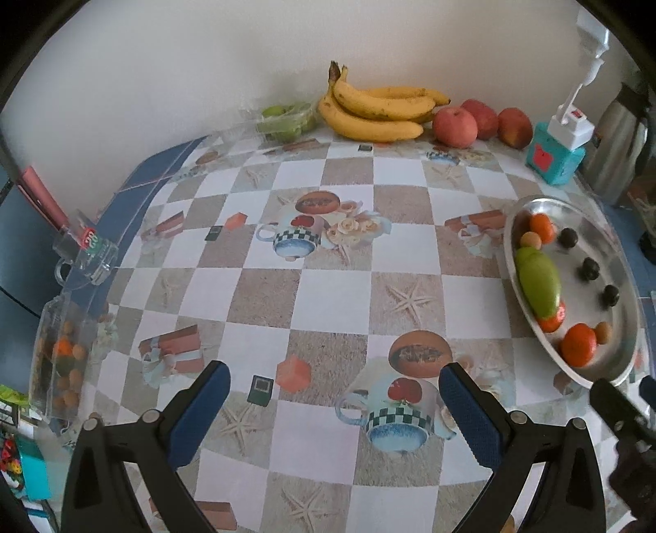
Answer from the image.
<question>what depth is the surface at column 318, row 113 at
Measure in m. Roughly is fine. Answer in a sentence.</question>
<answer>In camera coordinates, the surface at column 318, row 113 has a depth of 0.34 m.</answer>
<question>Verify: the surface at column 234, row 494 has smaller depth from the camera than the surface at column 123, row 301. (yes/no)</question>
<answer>Yes.</answer>
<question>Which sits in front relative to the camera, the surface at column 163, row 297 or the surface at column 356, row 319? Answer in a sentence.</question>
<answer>In the comparison between the surface at column 163, row 297 and the surface at column 356, row 319, the closer to the camera is the surface at column 356, row 319.</answer>
